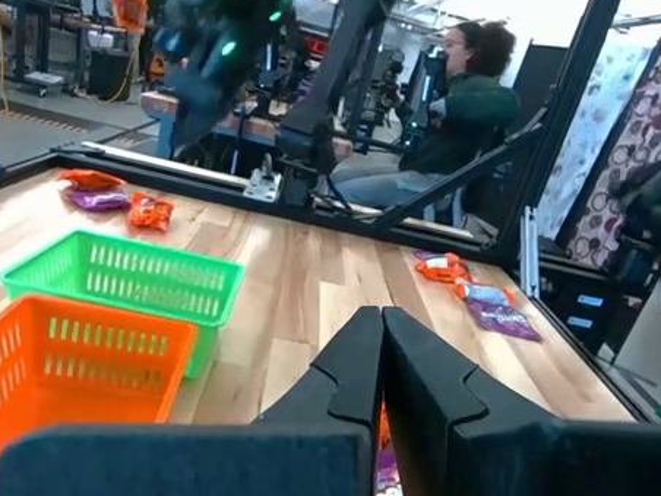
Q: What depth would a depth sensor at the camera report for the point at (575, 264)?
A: 0.834 metres.
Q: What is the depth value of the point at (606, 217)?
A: 2.952 metres.
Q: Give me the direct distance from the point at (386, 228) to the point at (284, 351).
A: 0.397 metres.
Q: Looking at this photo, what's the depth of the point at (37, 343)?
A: 0.313 metres.
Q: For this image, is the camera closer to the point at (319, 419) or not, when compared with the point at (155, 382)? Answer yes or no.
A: Yes.
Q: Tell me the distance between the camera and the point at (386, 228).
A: 0.774 metres.
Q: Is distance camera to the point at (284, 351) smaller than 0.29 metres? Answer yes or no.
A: No.
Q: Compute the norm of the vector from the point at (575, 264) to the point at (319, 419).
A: 0.892 metres.
